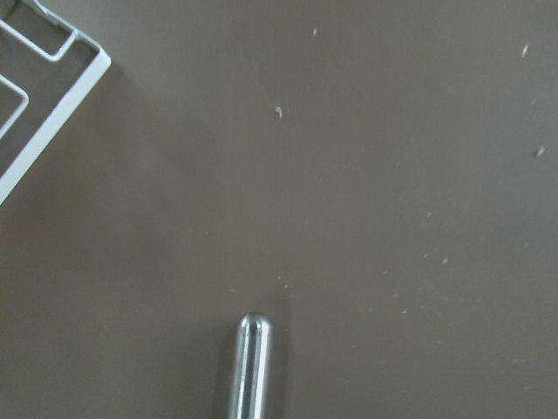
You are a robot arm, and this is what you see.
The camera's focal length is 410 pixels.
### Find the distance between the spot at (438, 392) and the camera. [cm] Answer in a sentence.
Along the camera's viewing axis, the spot at (438, 392) is 24.5 centimetres out.

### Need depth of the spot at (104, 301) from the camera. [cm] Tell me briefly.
The scene depth at the spot at (104, 301) is 26.4 centimetres.

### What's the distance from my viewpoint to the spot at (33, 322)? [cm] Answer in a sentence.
The distance from the camera to the spot at (33, 322) is 26.5 centimetres.

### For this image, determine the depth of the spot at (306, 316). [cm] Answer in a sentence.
In camera coordinates, the spot at (306, 316) has a depth of 25.6 centimetres.

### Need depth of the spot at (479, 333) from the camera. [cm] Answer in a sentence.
Relative to the camera, the spot at (479, 333) sits at a depth of 24.9 centimetres.

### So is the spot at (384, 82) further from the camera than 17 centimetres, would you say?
Yes

